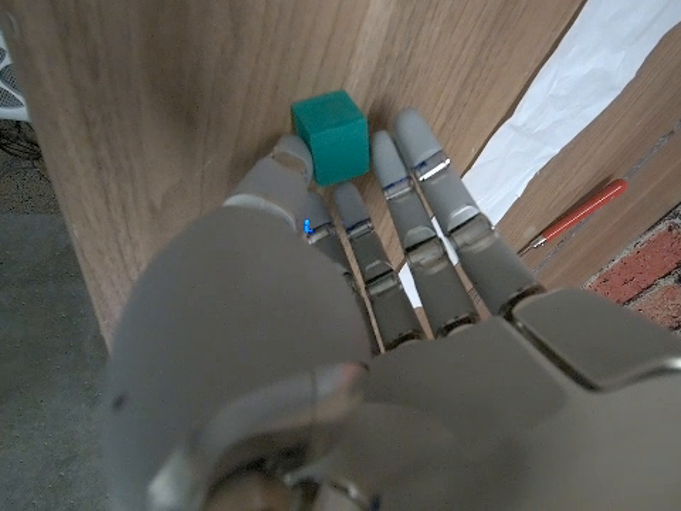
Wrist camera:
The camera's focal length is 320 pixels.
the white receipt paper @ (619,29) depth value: 18.6 cm
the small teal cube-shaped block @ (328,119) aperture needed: 2.4 cm
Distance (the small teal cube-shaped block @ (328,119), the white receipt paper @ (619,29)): 19.0 cm
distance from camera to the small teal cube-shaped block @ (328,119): 12.4 cm
